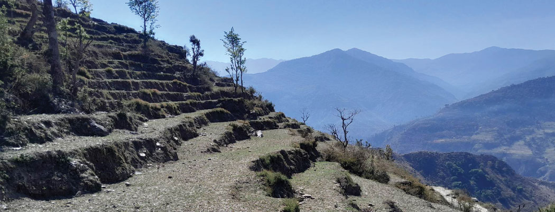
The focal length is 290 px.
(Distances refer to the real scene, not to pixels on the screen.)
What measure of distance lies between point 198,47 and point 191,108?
1353 inches

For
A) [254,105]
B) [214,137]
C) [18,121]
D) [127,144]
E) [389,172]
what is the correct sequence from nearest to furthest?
1. [18,121]
2. [127,144]
3. [214,137]
4. [389,172]
5. [254,105]

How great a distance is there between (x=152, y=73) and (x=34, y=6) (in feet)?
74.3

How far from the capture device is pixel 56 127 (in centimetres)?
1800

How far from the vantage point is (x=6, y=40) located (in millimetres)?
23500

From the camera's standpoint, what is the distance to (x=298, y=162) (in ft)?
94.0

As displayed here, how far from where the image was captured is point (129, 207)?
12727mm

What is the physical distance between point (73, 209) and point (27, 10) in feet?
208

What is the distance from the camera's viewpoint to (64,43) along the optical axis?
43.5m

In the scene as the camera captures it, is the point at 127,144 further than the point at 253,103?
No

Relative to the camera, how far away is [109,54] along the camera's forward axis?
178 ft

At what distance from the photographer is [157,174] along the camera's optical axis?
18.6 m

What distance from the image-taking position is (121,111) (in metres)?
25.1

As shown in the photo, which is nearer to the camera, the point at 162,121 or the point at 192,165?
the point at 192,165

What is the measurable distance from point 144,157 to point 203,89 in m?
43.3

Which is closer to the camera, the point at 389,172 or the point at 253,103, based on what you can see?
the point at 389,172

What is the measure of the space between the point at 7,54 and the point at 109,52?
117 feet

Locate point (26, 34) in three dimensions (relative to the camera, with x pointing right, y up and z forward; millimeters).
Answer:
(-31061, 8851, 36062)

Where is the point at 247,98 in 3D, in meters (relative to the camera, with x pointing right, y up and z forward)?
(-7.09, 1.79, 68.06)

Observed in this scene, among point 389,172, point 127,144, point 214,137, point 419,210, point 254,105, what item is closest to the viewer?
point 127,144

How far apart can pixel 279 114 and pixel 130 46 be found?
132 ft

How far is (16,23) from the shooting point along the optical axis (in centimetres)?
4362

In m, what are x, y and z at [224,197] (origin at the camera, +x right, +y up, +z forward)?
(-2.78, -4.83, 15.45)
